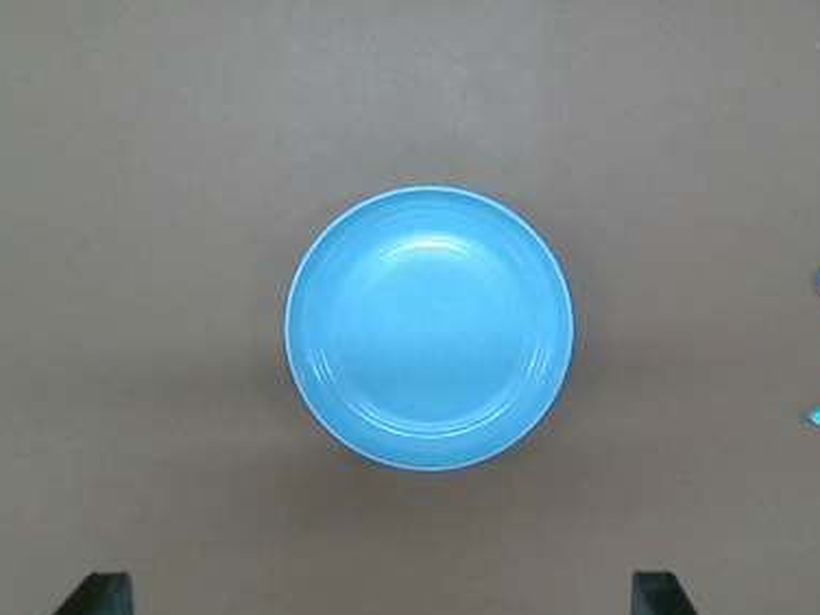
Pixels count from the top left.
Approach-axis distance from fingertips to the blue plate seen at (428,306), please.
0.43 m

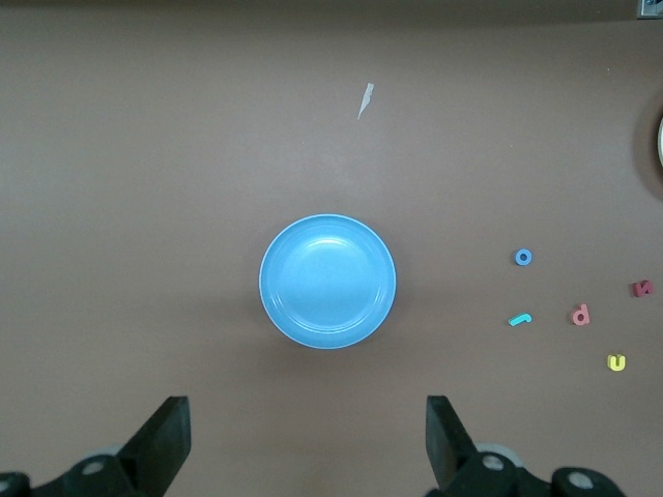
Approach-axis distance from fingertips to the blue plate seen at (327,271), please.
0.44 m

